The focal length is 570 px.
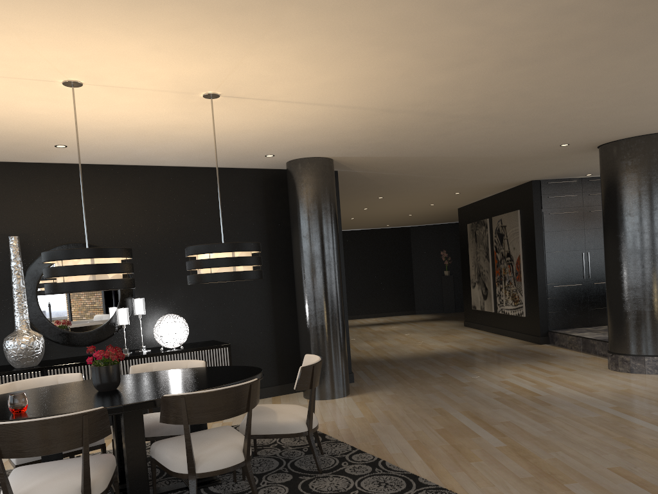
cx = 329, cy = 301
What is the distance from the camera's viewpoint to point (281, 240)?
6885 millimetres

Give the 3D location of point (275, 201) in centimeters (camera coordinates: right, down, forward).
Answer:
(-64, -120, 685)

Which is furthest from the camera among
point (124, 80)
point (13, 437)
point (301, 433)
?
point (301, 433)

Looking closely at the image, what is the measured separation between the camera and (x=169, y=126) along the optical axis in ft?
15.5

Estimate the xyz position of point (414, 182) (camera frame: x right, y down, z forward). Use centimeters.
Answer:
(133, -183, 878)

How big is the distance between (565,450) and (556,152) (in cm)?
428

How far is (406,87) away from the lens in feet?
13.6

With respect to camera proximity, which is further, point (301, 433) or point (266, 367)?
point (266, 367)

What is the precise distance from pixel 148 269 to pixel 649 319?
5691 millimetres

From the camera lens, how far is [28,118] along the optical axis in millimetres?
4240

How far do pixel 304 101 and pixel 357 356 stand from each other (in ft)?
19.6

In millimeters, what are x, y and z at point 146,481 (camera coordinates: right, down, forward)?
(-1135, 1117, 3522)

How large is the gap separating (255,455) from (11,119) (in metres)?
3.16

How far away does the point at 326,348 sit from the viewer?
642cm

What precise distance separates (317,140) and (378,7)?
274 cm

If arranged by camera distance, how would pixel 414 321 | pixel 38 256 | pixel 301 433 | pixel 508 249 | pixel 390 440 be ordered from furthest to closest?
pixel 414 321 → pixel 508 249 → pixel 38 256 → pixel 390 440 → pixel 301 433

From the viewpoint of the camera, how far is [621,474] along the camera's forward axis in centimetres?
365

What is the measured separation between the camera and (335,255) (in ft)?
21.3

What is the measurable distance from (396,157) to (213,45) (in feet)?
12.4

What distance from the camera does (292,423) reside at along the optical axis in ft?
13.1

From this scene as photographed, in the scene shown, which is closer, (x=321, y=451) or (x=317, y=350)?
(x=321, y=451)

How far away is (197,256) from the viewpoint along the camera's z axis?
3.96 metres

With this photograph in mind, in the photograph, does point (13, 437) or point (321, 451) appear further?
point (321, 451)
